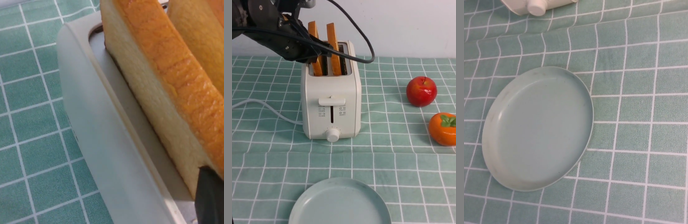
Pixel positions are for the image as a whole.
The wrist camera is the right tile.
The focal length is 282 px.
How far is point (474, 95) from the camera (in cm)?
52.1
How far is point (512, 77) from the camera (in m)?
0.502
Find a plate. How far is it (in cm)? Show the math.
Location: (538, 127)
Edges: (508, 187), (567, 70)
Span in the image = √((567 − 508)² + (187 − 70)²) = 131 px
Actual span ≈ 19.8 cm
Depth = focal length × actual span / span in the image = 282 × 19.8 / 131 = 42.6 cm
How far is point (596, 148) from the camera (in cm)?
39.6
